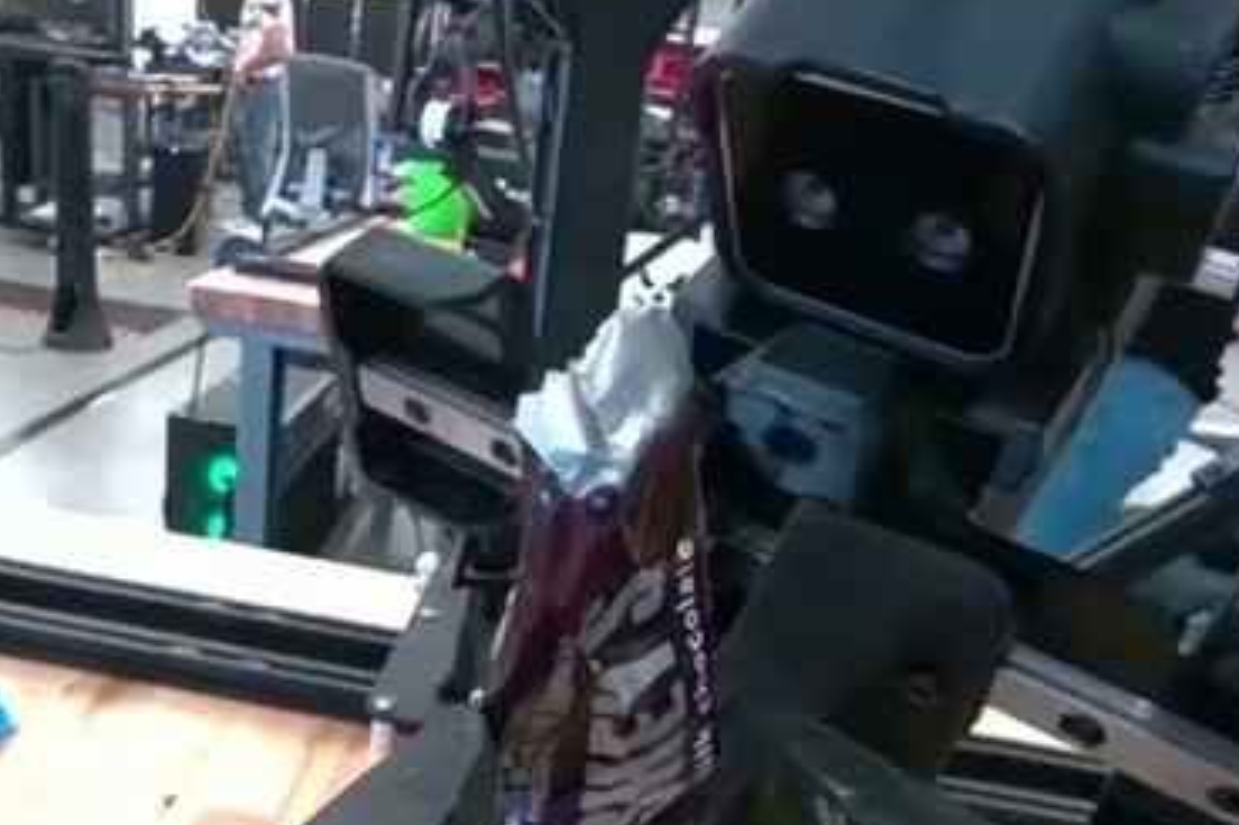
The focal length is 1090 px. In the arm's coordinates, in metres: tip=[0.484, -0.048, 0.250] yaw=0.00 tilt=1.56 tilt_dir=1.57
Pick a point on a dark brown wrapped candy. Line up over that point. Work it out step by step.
Dark brown wrapped candy: pixel (600, 688)
Going straight down, the gripper lands: below the picture
Offset right in the picture ≈ -0.004 m
Offset up in the picture ≈ 0.007 m
Picture right, in the arm's axes = (cos(yaw), sin(yaw)) = (cos(0.00), sin(0.00)) = (1.000, 0.000)
Picture up, in the arm's axes = (-sin(yaw), cos(yaw)) = (0.000, 1.000)
Move = offset right × picture right + offset up × picture up = -0.004 × (1.000, 0.000) + 0.007 × (0.000, 1.000) = (-0.004, 0.007) m
New position = tip + move = (0.484, -0.048) + (-0.004, 0.007) = (0.480, -0.041) m
Distance to move = √((-0.004)² + 0.007²) = 0.008 m
Already lined up (within 0.02 m)? 0.008 < 0.02, so yes
